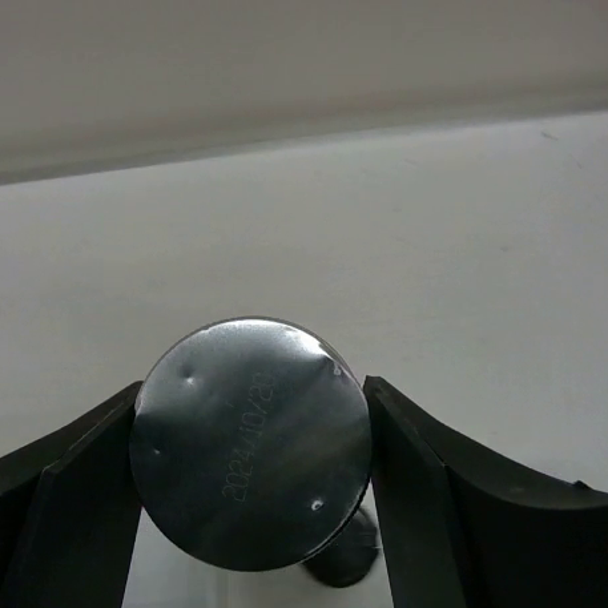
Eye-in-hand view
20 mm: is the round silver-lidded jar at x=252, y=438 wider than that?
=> yes
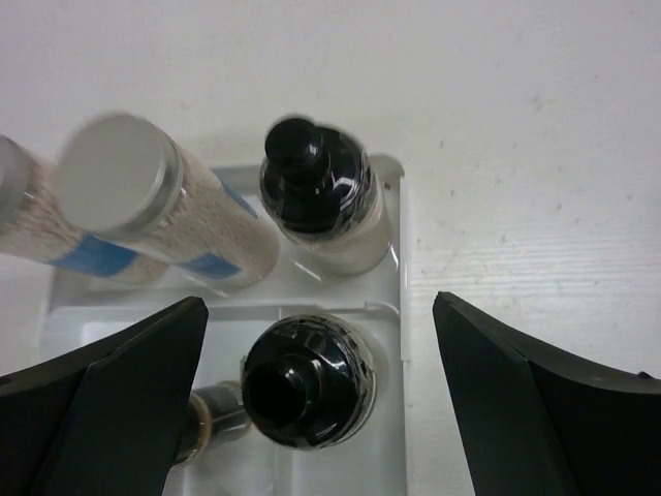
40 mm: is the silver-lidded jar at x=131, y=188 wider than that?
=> yes
